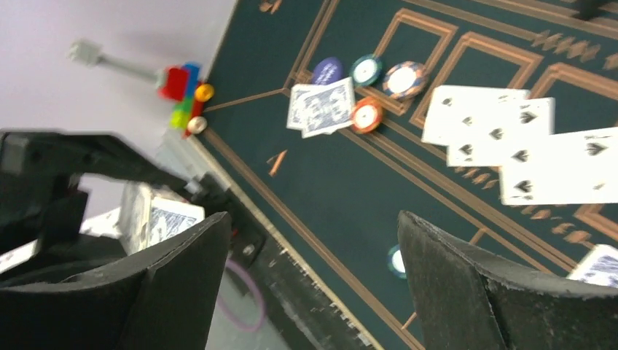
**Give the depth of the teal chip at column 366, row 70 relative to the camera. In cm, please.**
About 40.0 centimeters.

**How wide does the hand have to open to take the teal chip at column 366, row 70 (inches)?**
About 1.6 inches.

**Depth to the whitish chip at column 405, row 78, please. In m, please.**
About 0.356 meters.

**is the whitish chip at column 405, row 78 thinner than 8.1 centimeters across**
Yes.

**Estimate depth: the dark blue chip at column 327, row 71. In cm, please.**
About 44.6 centimeters.

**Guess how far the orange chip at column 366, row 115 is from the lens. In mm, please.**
About 389 millimeters.

